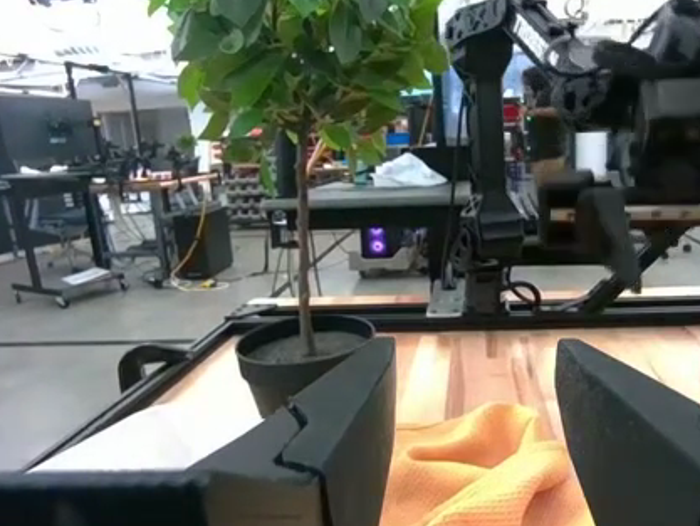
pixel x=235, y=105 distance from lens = 39.4 centimetres
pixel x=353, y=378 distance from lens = 8.4 centimetres
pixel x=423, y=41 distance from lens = 42.9 centimetres
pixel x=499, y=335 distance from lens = 71.9 centimetres
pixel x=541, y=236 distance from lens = 39.6 centimetres
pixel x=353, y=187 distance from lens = 137.7 centimetres
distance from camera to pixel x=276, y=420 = 7.2 centimetres
